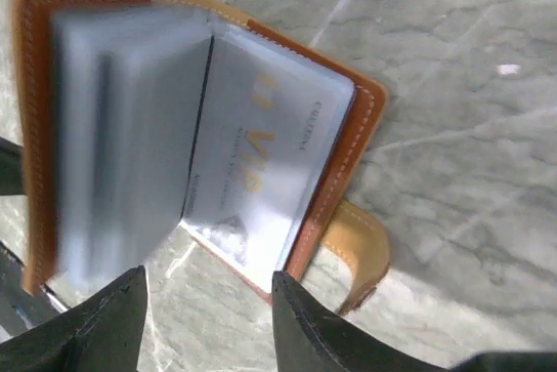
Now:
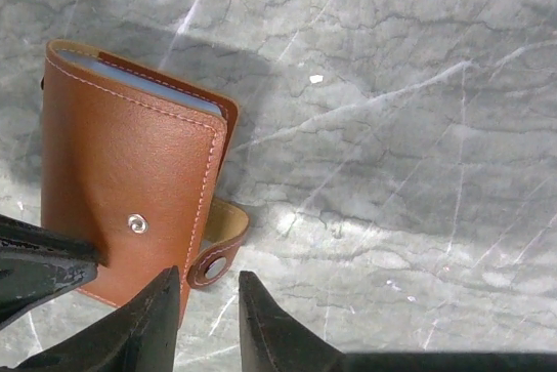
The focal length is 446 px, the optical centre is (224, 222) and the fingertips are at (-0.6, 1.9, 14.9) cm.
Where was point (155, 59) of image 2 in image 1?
[308, 34]
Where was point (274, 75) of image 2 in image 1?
[450, 60]
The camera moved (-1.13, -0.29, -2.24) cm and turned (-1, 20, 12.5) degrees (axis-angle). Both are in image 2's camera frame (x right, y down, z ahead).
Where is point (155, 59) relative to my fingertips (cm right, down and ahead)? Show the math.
Same point in image 1: (308, 34)
Lens distortion: small
Corrected for the turn = (308, 34) rotated by (1, -20, -12.5) degrees = (107, 26)
Shift in x = 107 − 155 = -48 px
Pixels from centre = 107 − 224 = -117 px
Depth = (focal length × move right − pixels from centre × move ahead) ÷ shift = (446 × (-1.13) − (-117) × (-2.24)) ÷ (-48) = (-503.98 − 262.08) ÷ (-48) = -766.06 ÷ (-48) = 16.0 cm
Right of the camera = (x − centre x) × depth ÷ focal length = (155 − 224) × 16.0 ÷ 446 = -2.5 cm
Down from the camera = (y − centre y) × depth ÷ focal length = (59 − 222) × 16.0 ÷ 446 = -5.8 cm
From the fingertips = (right, down, depth) − fingertips = (-2.5, -5.8, 16.0) − (-0.6, 1.9, 14.9) = (-1.9, -7.7, 1.1) cm
Between the fingers? no
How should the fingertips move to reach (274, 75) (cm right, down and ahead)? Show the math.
Same point in image 1: (450, 60)
Lens distortion: small
Corrected for the turn = (450, 60) rotated by (1, -20, -12.5) degrees = (243, 41)
Shift in y = 41 − 75 = -34 px
Pixels from centre = 41 − 222 = -181 px
Depth = (focal length × move down − pixels from centre × move ahead) ÷ shift = (446 × (-0.29) − (-181) × (-2.24)) ÷ (-34) = (-129.34 − 405.44) ÷ (-34) = -534.78 ÷ (-34) = 15.7 cm
Right of the camera = (x − centre x) × depth ÷ focal length = (274 − 224) × 15.7 ÷ 446 = 1.8 cm
Down from the camera = (y − centre y) × depth ÷ focal length = (75 − 222) × 15.7 ÷ 446 = -5.2 cm
From the fingertips = (right, down, depth) − fingertips = (1.8, -5.2, 15.7) − (-0.6, 1.9, 14.9) = (2.4, -7.1, 0.8) cm
Between the fingers? no
